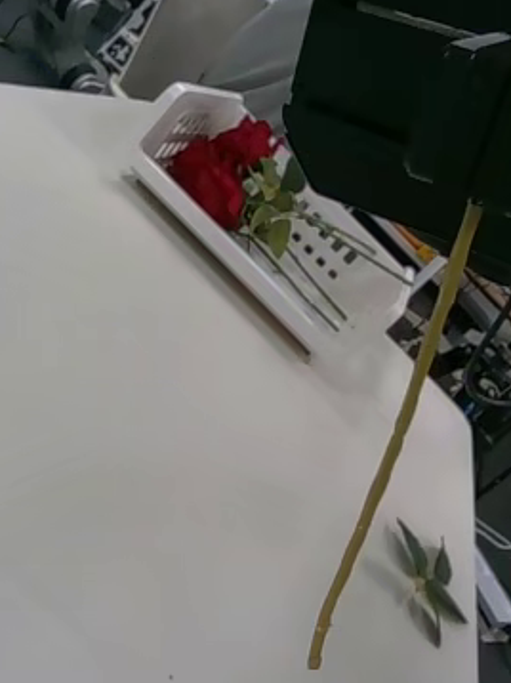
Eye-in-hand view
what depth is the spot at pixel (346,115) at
0.174 m or so.
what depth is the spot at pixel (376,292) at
1.061 m or so.
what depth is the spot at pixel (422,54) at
0.159 m or so.
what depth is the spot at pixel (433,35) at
0.156 m or so.
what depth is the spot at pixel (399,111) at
0.167 m or so.
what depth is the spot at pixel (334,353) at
0.838 m or so.
